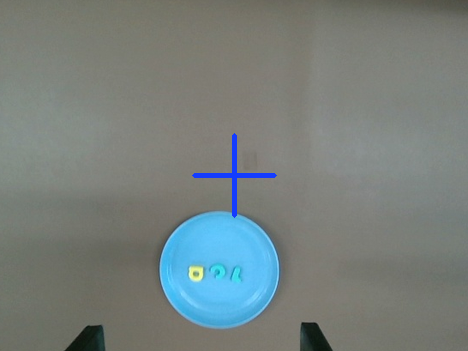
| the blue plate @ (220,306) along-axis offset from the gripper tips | 40 cm. |
